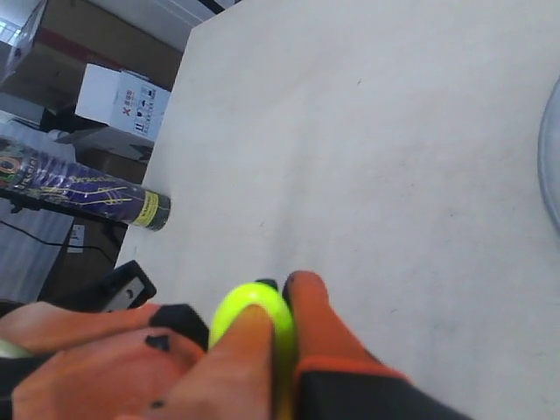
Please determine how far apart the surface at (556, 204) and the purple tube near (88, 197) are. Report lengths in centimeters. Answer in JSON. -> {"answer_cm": 56.8}
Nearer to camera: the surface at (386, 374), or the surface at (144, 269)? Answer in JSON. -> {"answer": "surface at (386, 374)"}
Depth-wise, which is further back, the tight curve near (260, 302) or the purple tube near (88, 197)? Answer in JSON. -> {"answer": "purple tube"}
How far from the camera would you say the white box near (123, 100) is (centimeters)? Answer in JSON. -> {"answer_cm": 162.2}
